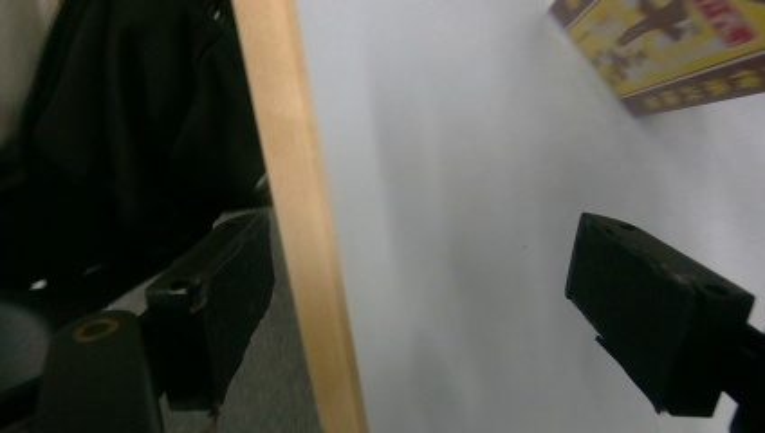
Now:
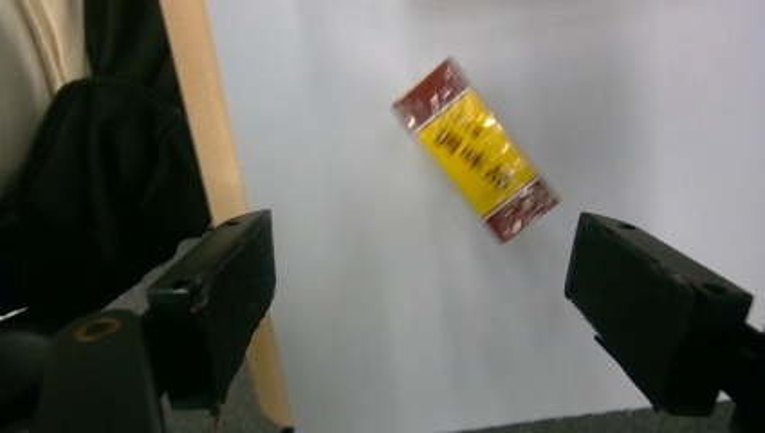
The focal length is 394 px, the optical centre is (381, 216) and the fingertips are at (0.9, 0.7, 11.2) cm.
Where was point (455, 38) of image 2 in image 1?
out of view
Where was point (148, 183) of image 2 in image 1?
[183, 120]
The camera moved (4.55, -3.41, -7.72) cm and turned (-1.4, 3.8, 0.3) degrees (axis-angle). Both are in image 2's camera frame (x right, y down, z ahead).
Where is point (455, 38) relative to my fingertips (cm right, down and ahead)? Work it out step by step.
In image 1: out of view, so can't triangulate
Depth by eye ≈ 23.4 cm
Right of the camera = (x − centre x) × depth ÷ focal length = (455 − 381) × 23.4 ÷ 394 = 4.4 cm
Down from the camera = (y − centre y) × depth ÷ focal length = (38 − 216) × 23.4 ÷ 394 = -10.6 cm
From the fingertips = (right, down, depth) − fingertips = (4.4, -10.6, 23.4) − (0.9, 0.7, 11.2) = (3.5, -11.3, 12.2) cm
If I closed now, would that point be between the fingertips? no
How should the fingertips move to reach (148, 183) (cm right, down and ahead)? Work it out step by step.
In image 1: (183, 120)
Lens distortion: small
Without the rotation = (183, 120) rotated by (1.4, -3.8, -0.3) degrees = (147, 107)
Parallax in y = 107 − 183 = -76 px
Pixels from centre = 107 − 216 = -109 px
Depth = (focal length × move down − pixels from centre × move ahead) ÷ parallax = (394 × (-3.41) − (-109) × (-7.72)) ÷ (-76) = (-1343.54 − 841.48) ÷ (-76) = -2185.02 ÷ (-76) = 28.8 cm
Right of the camera = (x − centre x) × depth ÷ focal length = (148 − 381) × 28.8 ÷ 394 = -17.0 cm
Down from the camera = (y − centre y) × depth ÷ focal length = (183 − 216) × 28.8 ÷ 394 = -2.4 cm
From the fingertips = (right, down, depth) − fingertips = (-17.0, -2.4, 28.8) − (0.9, 0.7, 11.2) = (-17.9, -3.1, 17.6) cm
If I closed now, would that point be between the fingertips? no
